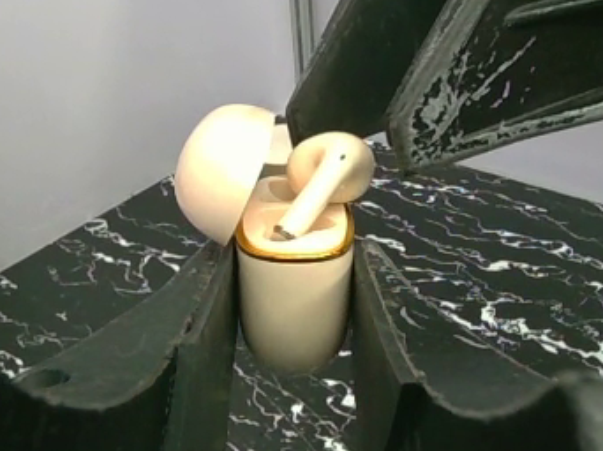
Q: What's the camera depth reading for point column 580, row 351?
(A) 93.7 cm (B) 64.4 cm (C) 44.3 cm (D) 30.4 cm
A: (B) 64.4 cm
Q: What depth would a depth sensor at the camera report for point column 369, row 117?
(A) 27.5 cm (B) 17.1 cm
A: (B) 17.1 cm
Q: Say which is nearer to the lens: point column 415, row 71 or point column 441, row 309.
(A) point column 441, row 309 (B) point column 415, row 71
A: (B) point column 415, row 71
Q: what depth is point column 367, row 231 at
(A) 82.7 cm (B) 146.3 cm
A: (A) 82.7 cm
